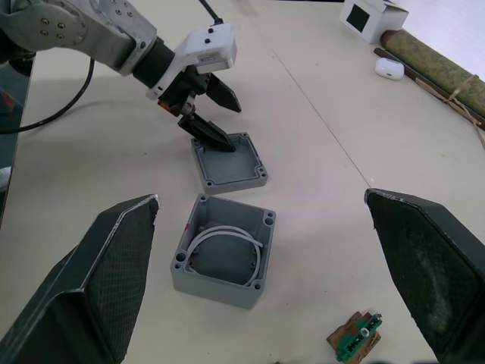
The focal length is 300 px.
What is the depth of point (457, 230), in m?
0.067
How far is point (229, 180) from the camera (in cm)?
33.1
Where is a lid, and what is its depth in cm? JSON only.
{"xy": [435, 258], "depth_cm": 6.8}
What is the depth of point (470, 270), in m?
0.059
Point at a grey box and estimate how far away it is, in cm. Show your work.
Pixel: (223, 261)
Edges: (212, 299), (236, 203)
Span in pixels = sqrt((236 - 212)^2 + (299 - 203)^2) = 99 px
Physical span ≈ 8.1 cm
Distance from the camera = focal length * physical span / span in pixels = 300 * 8.1 / 99 = 24.5 cm
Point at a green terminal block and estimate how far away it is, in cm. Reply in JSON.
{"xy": [351, 343], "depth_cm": 22.6}
